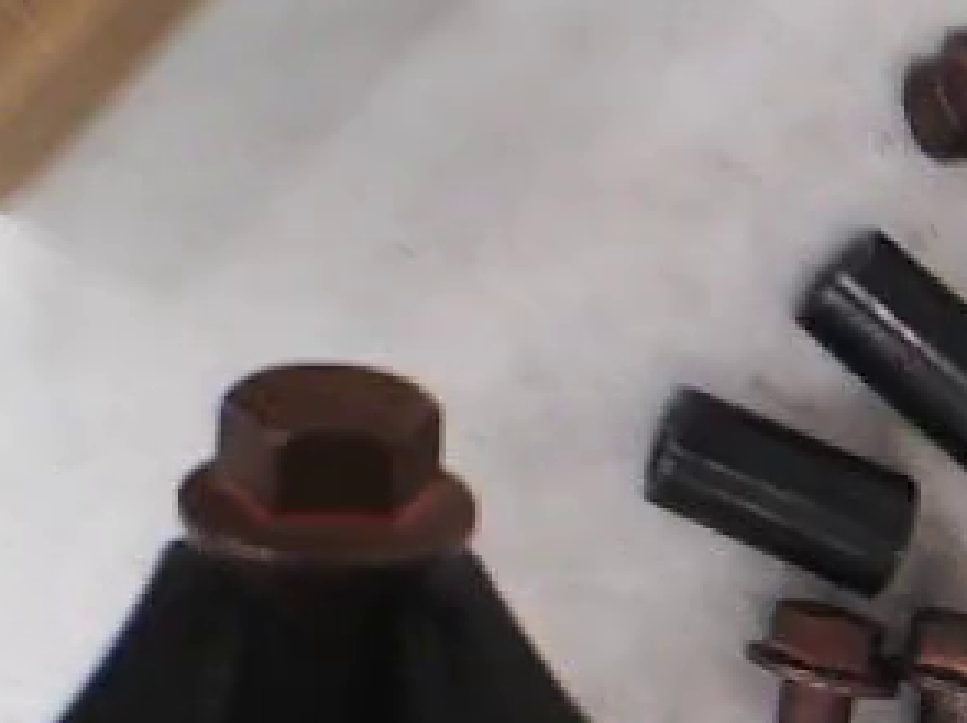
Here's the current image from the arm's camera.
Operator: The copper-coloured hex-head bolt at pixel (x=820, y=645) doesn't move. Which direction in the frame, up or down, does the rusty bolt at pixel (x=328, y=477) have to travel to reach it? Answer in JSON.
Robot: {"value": "down"}
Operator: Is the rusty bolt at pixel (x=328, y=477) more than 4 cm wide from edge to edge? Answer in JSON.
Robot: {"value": false}
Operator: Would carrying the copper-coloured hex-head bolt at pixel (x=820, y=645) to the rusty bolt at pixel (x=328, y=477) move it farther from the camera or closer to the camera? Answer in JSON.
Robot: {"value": "closer"}
